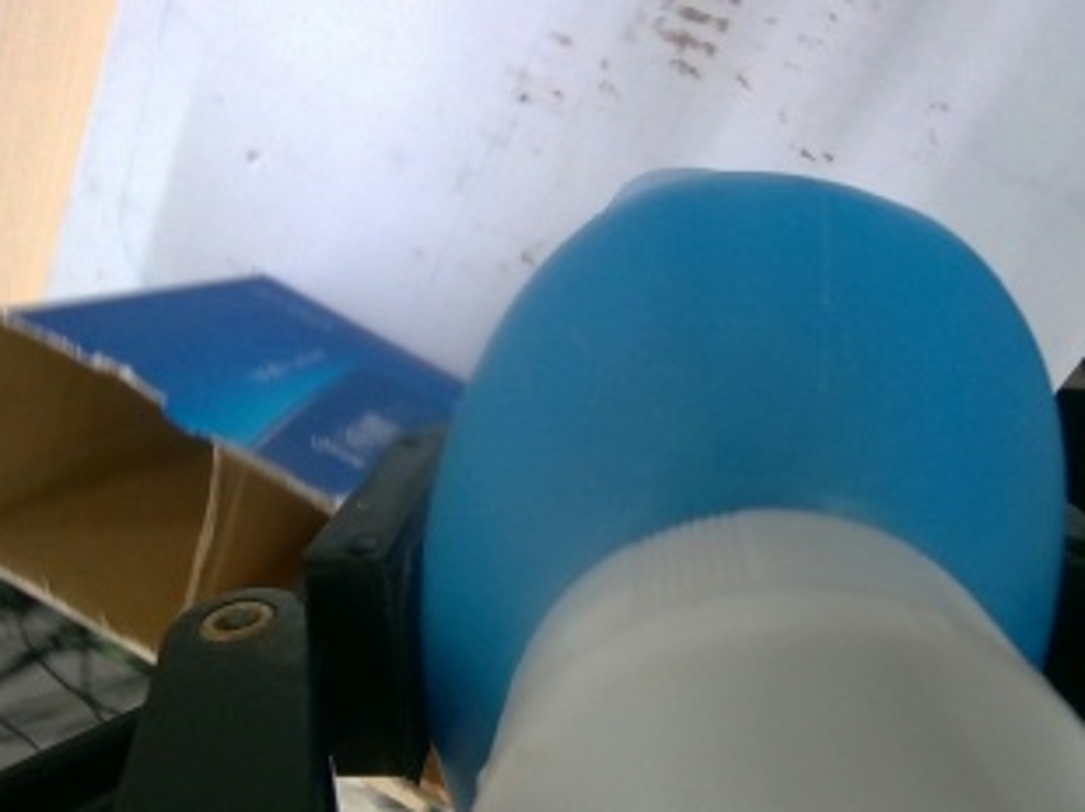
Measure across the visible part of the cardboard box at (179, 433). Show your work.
Physical size ≈ 18.1 cm
Edges: (79, 618), (263, 280)
Apparent size = √((263 − 79)² + (618 − 280)²) = 385 px
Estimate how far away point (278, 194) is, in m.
0.399
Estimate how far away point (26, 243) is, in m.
0.439
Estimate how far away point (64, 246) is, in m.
0.429
